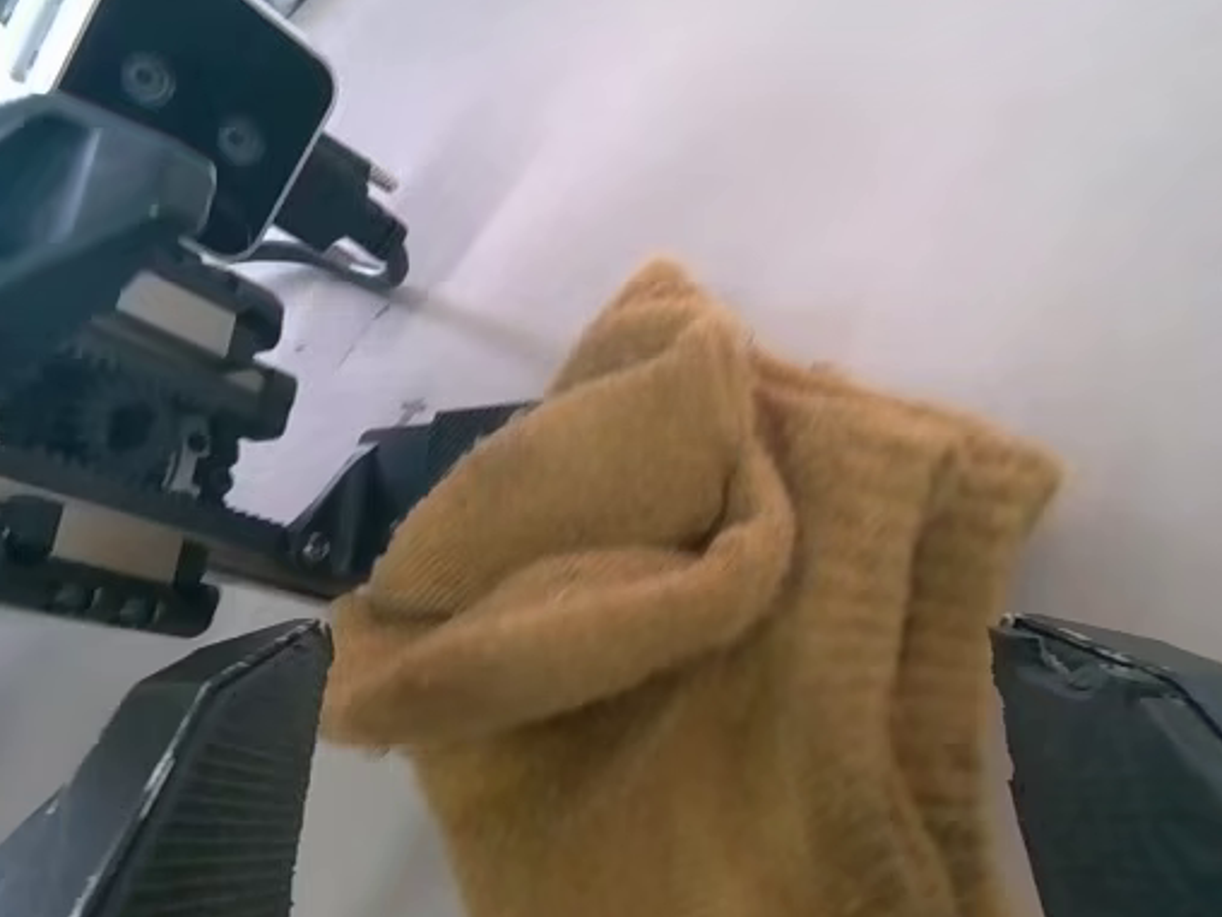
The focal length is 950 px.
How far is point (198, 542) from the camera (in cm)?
15.7
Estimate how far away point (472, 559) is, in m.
0.14
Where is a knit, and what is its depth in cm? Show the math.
Pixel: (669, 646)
Opposite edges: (391, 542), (988, 843)
Apparent span = sqrt((988 - 391)**2 + (843 - 542)**2) = 669 px
True span ~ 9.0 cm
Depth = focal length * true span / apparent span = 950 * 9.0 / 669 = 12.8 cm
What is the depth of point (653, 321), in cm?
14.3
